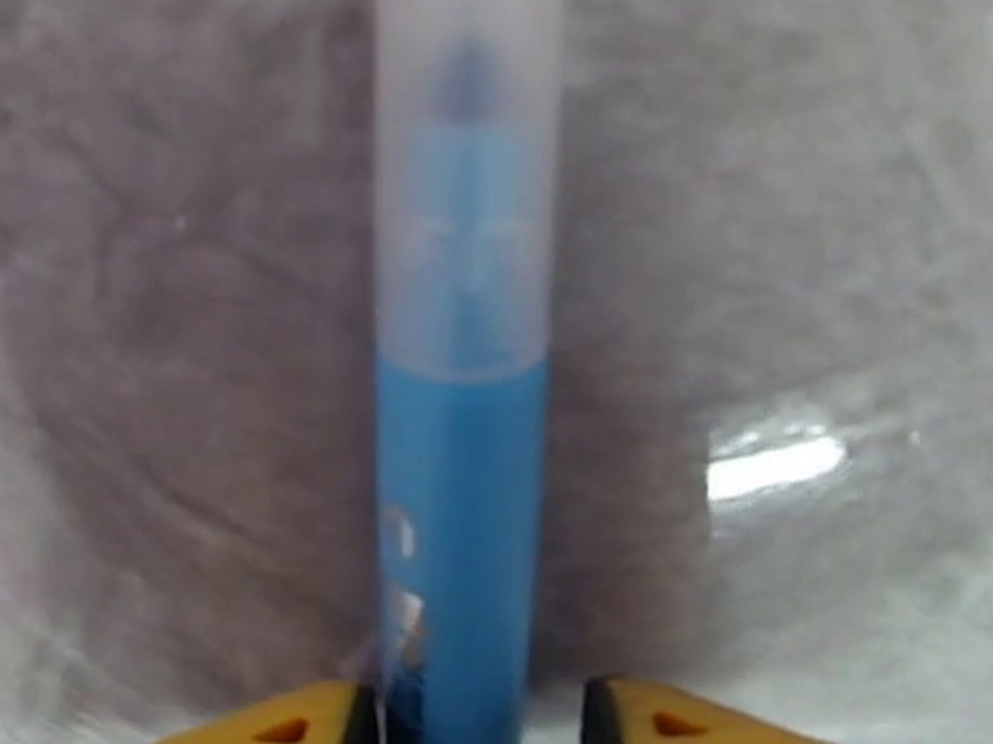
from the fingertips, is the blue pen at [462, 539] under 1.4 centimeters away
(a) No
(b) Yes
a
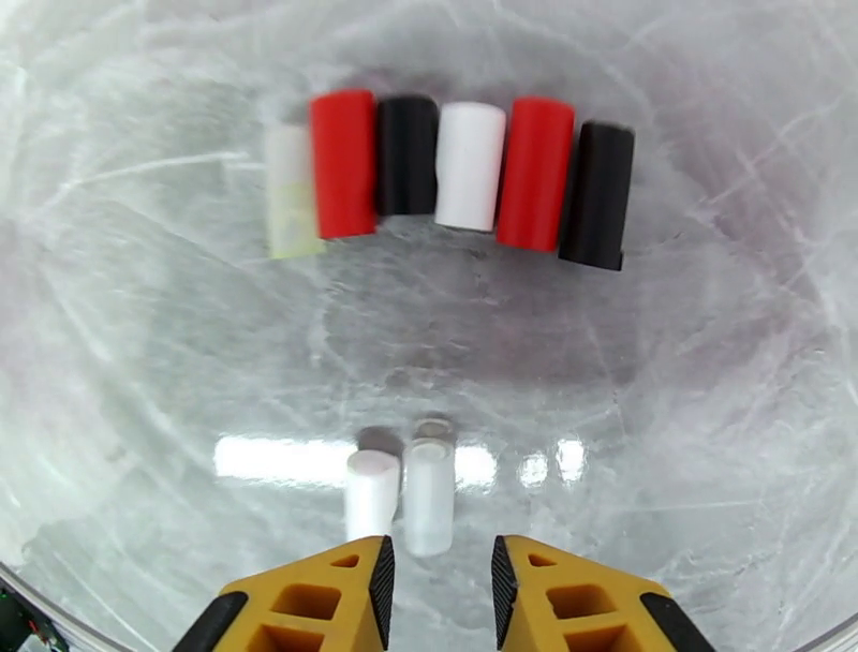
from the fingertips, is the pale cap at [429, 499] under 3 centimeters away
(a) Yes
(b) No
b
